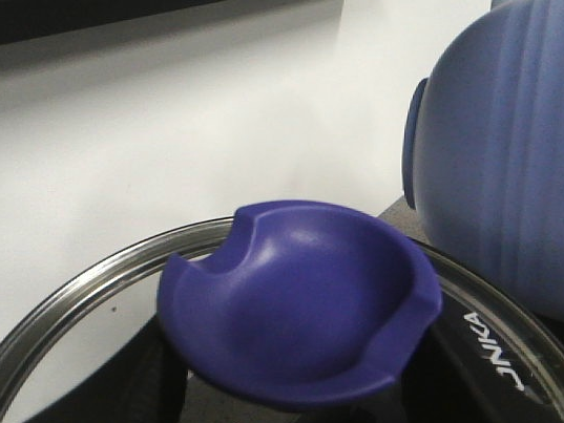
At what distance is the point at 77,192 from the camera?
30.5cm

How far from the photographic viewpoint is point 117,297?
193 mm

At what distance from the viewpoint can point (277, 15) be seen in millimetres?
404

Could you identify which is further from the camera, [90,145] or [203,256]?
[90,145]

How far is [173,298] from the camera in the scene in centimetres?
10.1

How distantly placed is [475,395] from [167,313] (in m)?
0.054

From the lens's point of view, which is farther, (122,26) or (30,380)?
(122,26)

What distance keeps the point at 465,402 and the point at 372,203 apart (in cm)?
48.3

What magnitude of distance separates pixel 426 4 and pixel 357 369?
60.1cm

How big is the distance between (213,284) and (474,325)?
0.099 m

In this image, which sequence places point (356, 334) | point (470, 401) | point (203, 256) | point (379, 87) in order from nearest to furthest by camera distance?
point (470, 401) → point (356, 334) → point (203, 256) → point (379, 87)

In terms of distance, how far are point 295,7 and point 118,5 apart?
0.219 m

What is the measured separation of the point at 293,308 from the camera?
0.360ft

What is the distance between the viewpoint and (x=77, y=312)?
16.2 cm

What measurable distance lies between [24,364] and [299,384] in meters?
0.094

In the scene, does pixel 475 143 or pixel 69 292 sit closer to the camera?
pixel 69 292

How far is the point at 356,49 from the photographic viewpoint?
49.1 cm

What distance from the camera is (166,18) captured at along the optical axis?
32.4cm

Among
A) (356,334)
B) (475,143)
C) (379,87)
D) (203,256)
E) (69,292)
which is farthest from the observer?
(379,87)

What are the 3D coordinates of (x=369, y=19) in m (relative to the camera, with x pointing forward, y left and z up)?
(0.503, -0.086, 0.189)

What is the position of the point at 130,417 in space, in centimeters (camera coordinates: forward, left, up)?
(7.8, 2.2, -3.0)

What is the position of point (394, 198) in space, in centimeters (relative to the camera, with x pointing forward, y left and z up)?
(59.6, -13.0, 1.5)

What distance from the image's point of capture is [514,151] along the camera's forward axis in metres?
0.199
